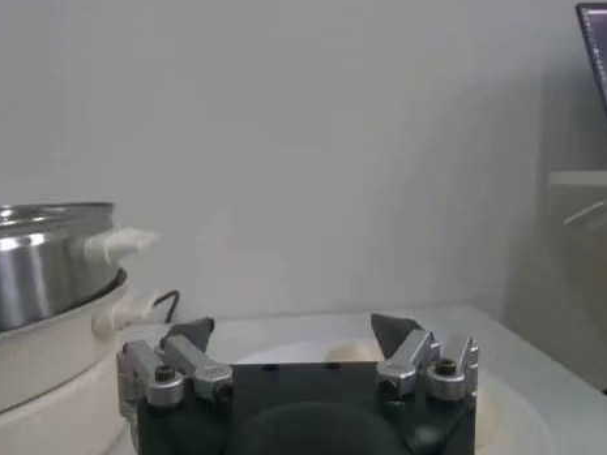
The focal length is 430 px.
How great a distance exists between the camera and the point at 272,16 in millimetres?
633

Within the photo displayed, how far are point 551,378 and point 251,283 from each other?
0.425 m

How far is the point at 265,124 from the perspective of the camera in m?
0.660

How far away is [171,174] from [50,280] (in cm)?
37.5

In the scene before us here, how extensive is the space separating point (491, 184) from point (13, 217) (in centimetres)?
67.4

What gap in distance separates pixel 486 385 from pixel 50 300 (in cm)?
41.3

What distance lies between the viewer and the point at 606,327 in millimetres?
760

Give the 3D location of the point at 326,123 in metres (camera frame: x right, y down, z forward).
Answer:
(0.035, -0.160, 0.667)

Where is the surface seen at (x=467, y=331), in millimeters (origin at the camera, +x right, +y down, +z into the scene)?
(231, 147, 615)

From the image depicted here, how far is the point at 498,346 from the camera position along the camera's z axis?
22.37 inches

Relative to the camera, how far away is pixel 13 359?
11.27 inches

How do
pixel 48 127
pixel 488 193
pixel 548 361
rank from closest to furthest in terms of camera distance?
pixel 548 361, pixel 48 127, pixel 488 193

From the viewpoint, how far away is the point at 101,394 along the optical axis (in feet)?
1.147

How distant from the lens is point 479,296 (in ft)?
2.398

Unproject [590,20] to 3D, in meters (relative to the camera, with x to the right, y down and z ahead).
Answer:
(0.399, -0.288, 0.617)

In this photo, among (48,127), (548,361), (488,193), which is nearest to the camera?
(548,361)

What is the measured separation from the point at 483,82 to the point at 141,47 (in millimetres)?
522

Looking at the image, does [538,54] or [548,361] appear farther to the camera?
[538,54]

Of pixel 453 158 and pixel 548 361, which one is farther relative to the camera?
pixel 453 158

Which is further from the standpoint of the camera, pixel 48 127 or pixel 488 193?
pixel 488 193

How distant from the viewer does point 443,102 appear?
0.679m

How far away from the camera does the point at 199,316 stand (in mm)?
698

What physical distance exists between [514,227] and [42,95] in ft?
2.528
